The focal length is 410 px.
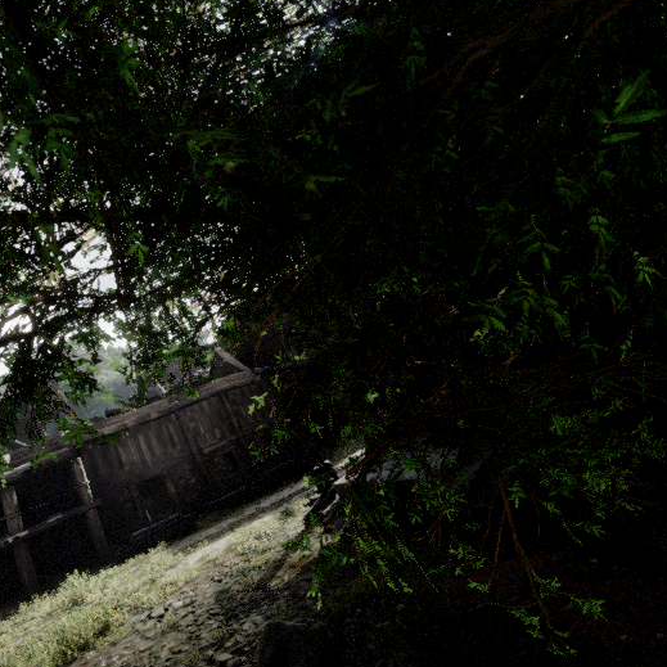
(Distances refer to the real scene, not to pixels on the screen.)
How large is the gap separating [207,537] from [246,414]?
889cm

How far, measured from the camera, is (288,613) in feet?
22.4

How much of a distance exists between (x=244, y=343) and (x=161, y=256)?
28.8m

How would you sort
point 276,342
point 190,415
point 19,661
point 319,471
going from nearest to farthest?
point 19,661, point 319,471, point 190,415, point 276,342

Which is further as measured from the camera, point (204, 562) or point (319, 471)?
point (319, 471)

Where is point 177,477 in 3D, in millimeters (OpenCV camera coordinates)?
(-7494, 6998, 19184)

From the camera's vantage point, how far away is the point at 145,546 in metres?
14.7

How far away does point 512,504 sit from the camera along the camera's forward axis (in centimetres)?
779

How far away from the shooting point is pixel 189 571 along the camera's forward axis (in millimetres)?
10789

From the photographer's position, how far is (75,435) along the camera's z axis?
3.42 ft

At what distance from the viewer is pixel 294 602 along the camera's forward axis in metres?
7.32

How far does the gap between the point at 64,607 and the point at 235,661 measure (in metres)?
8.11

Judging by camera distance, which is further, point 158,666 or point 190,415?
point 190,415

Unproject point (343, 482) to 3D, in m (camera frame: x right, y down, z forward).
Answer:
(0.26, 4.07, 10.86)

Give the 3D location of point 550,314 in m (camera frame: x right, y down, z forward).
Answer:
(0.51, -0.04, 0.99)

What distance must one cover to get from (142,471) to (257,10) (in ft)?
67.8

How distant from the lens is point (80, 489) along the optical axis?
1535cm

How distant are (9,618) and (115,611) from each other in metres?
6.17

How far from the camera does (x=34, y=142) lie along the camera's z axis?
4.31ft

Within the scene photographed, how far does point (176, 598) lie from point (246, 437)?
12314 millimetres

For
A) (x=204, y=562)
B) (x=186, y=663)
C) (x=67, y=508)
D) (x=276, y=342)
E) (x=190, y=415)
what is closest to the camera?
(x=186, y=663)

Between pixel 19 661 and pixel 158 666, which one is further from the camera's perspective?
pixel 19 661

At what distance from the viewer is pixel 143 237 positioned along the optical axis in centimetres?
96
